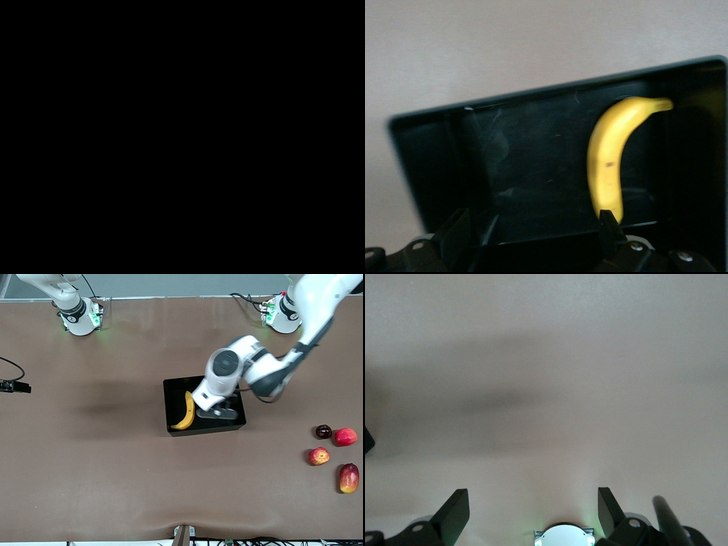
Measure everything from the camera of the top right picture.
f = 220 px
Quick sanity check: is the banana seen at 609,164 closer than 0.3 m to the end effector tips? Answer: yes
